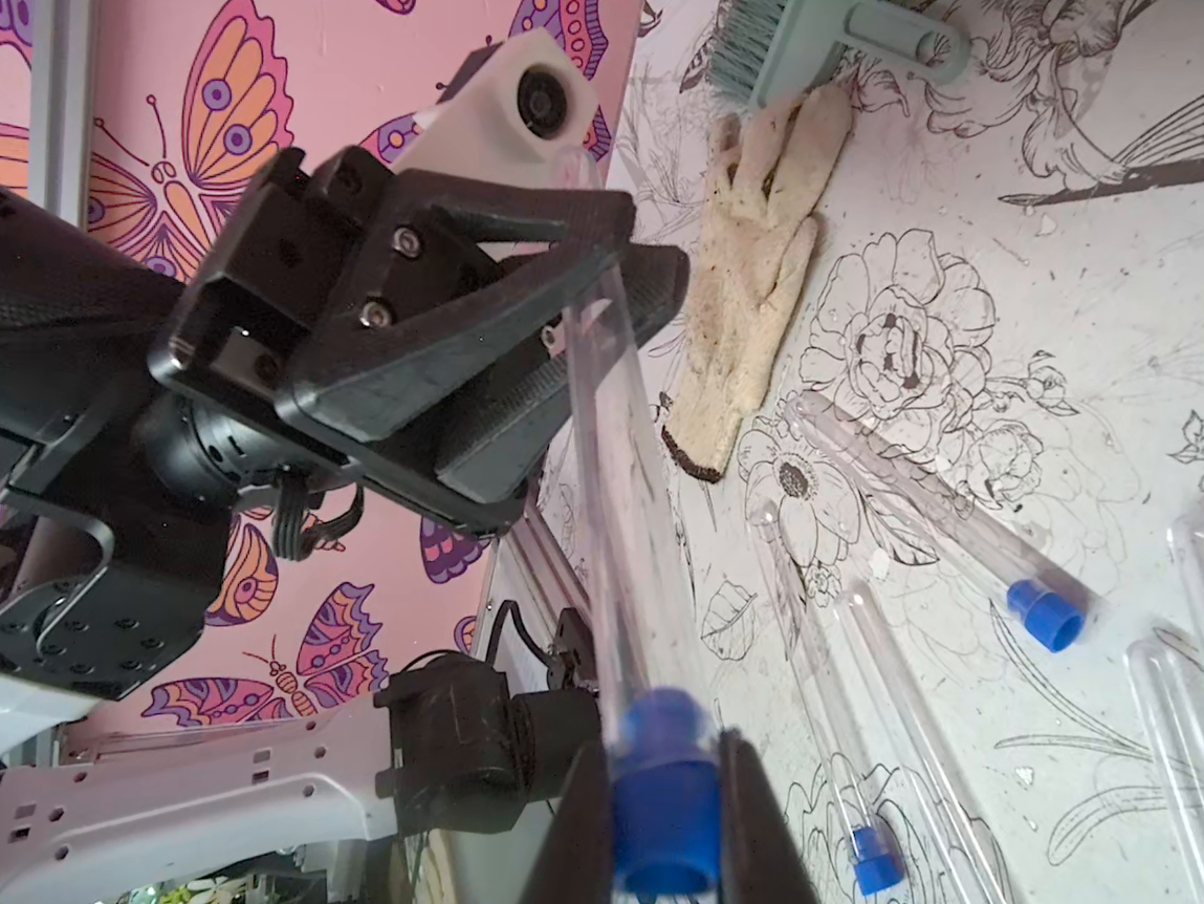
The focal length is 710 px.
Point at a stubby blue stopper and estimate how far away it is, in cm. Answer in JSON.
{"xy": [660, 790], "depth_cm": 8.3}
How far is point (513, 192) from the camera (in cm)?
16.6
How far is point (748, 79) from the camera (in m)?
0.413
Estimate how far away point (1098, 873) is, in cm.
22.0
